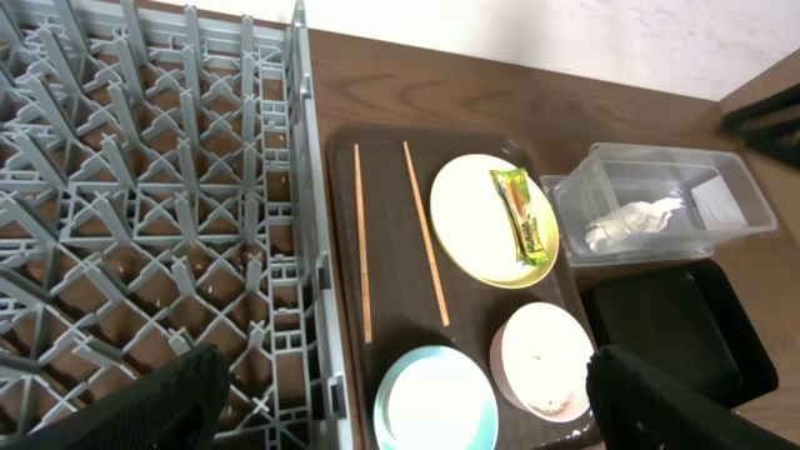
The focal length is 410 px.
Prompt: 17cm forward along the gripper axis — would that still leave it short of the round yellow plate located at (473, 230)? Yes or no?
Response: Yes.

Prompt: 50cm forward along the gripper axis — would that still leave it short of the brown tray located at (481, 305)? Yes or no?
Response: No.

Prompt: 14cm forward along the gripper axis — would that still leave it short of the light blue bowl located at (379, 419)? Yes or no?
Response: Yes.

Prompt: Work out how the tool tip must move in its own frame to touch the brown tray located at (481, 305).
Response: Right: 0.092m, then down: 0.220m, then forward: 0.314m.

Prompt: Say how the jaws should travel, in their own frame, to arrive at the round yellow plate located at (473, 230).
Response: Right: 0.088m, then down: 0.159m, then forward: 0.387m.

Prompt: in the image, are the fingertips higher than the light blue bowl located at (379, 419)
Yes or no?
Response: Yes.

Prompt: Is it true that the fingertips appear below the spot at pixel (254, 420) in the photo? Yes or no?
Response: No.

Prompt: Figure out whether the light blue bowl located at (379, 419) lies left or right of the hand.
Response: Left.

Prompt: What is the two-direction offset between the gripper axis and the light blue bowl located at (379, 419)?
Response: Left: 0.021m, then down: 0.244m.

